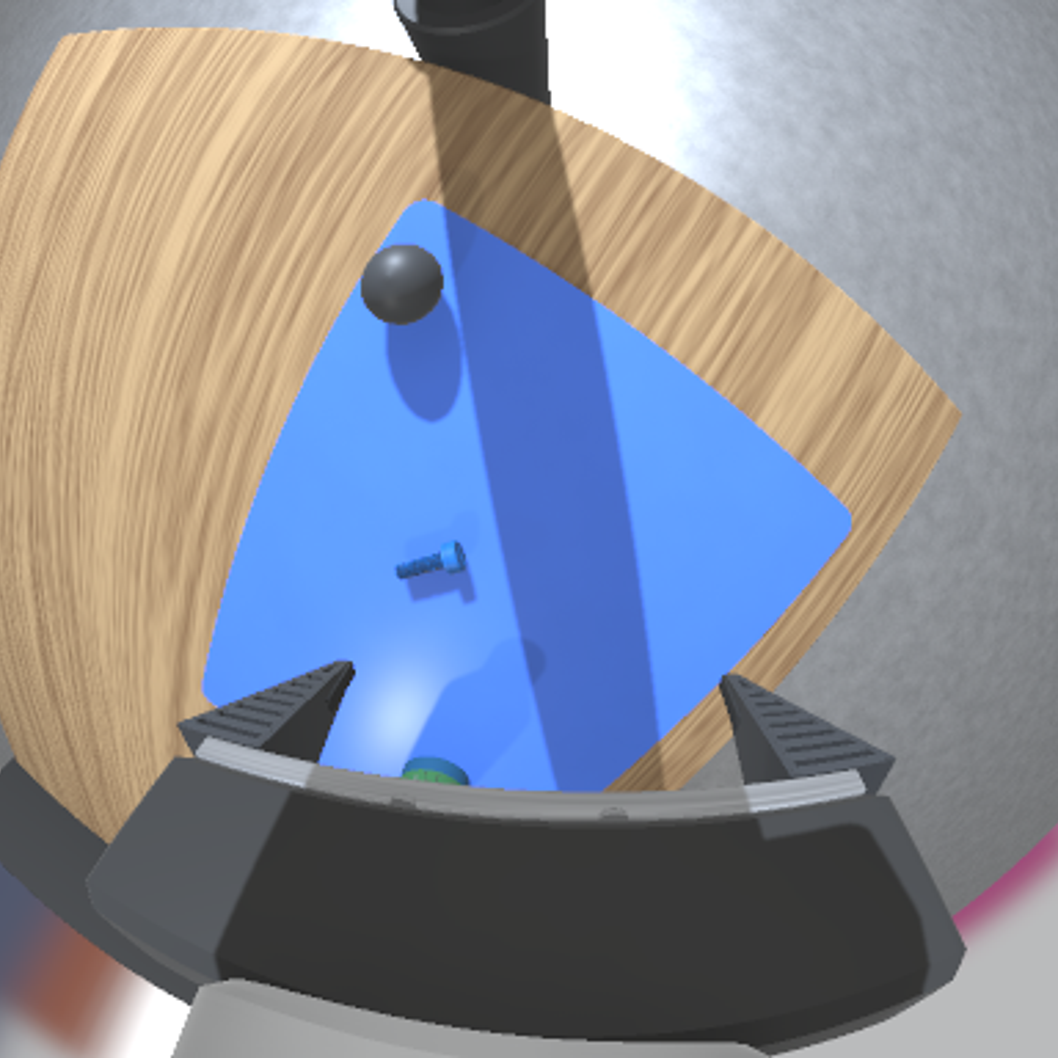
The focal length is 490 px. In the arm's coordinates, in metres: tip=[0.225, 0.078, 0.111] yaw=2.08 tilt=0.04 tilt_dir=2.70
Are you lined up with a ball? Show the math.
Ball: pixel (400, 285)
Going straight down, the gripper lands at: (549, 495)
Offset right in the picture ≈ -0.070 m
Offset up in the picture ≈ 0.113 m
Picture right, in the arm's axes = (cos(yaw), sin(yaw)) = (cos(2.08), sin(2.08)) = (-0.487, 0.873)
Picture up, in the arm's axes = (-sin(yaw), cos(yaw)) = (-0.873, -0.487)
Move = offset right * picture right + offset up * picture up = -0.070 * (-0.487, 0.873) + 0.113 * (-0.873, -0.487) = (-0.065, -0.116) m
New position = tip + move = (0.225, 0.078) + (-0.065, -0.116) = (0.160, -0.038) m
Length of the move = sqrt((-0.065)^2 + (-0.116)^2) = 0.133 m
Lined up (within 0.02 m)? 0.133 >= 0.02, so no
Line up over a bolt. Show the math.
Bolt: pixel (433, 560)
Going straight down, the gripper lands at: (549, 495)
Offset right in the picture ≈ -0.067 m
Offset up in the picture ≈ -0.036 m
Picture right, in the arm's axes = (cos(yaw), sin(yaw)) = (cos(2.08), sin(2.08)) = (-0.487, 0.873)
Picture up, in the arm's axes = (-sin(yaw), cos(yaw)) = (-0.873, -0.487)
Move = offset right * picture right + offset up * picture up = -0.067 * (-0.487, 0.873) + (-0.036) * (-0.873, -0.487) = (0.064, -0.041) m
New position = tip + move = (0.225, 0.078) + (0.064, -0.041) = (0.289, 0.037) m
Length of the move = sqrt(0.064^2 + (-0.041)^2) = 0.076 m
Lined up before moving (within 0.02 m)? 0.076 >= 0.02, so no
